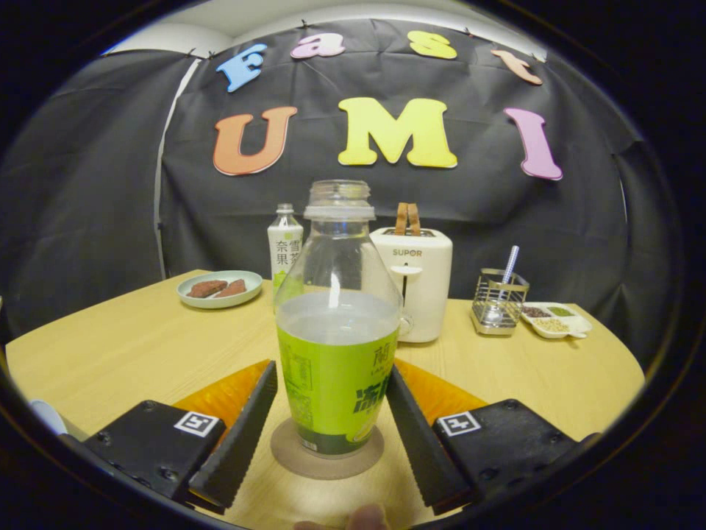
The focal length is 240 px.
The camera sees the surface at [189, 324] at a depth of 34.7 centimetres.
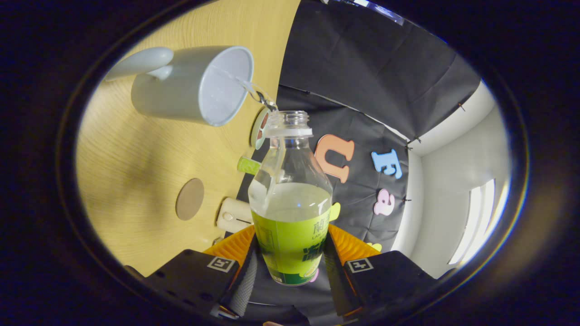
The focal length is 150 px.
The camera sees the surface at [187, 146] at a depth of 22.3 centimetres.
